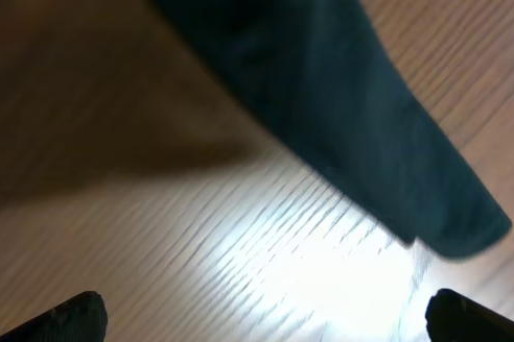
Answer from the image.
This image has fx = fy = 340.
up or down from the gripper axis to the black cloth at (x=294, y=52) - up
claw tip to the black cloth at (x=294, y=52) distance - 10.2 cm
